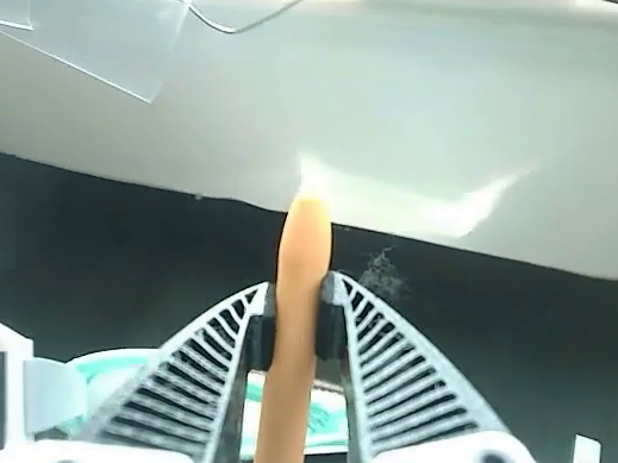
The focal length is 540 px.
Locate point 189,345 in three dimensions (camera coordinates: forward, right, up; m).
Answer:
(0.109, -0.024, -0.023)

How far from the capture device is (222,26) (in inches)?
16.98

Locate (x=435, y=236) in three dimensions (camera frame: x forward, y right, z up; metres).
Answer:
(0.511, 0.121, -0.005)

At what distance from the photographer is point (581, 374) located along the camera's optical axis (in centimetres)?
44.1

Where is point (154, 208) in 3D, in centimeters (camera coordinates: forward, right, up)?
(64.5, -18.3, 2.7)

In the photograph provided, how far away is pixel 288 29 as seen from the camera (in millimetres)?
409

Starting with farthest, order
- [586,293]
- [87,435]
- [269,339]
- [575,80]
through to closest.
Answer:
[586,293], [575,80], [269,339], [87,435]

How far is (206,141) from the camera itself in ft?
1.779

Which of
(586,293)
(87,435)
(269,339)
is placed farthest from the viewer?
(586,293)

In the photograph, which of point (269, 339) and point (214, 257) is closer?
point (269, 339)

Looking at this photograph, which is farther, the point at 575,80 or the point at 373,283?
the point at 373,283

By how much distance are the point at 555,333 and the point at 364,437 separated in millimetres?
443

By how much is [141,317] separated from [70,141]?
242mm

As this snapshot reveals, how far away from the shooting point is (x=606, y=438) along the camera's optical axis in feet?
1.321

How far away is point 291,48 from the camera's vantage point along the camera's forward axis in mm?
421

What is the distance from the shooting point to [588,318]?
479mm

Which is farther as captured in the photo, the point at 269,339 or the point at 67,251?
the point at 67,251

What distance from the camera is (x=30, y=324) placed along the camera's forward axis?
1.773ft

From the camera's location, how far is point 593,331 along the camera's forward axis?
1.540 ft

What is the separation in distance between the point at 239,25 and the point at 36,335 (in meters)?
0.347

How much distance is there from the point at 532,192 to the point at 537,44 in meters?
0.138

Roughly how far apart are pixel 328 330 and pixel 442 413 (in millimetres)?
43

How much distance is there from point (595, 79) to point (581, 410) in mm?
254
